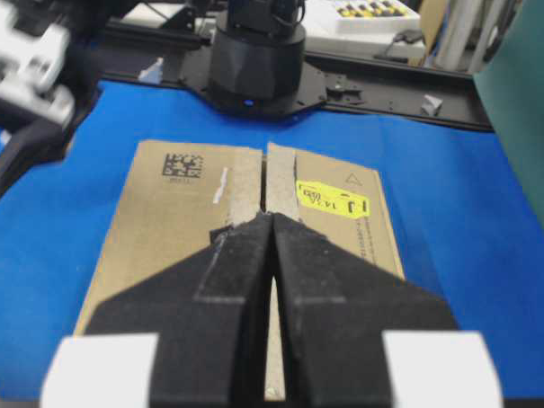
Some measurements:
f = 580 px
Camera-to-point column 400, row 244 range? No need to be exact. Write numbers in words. twenty-four inches
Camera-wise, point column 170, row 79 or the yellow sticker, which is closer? the yellow sticker
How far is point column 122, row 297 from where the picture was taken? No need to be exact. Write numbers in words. four inches
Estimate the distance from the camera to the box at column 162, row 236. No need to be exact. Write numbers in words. sixteen inches
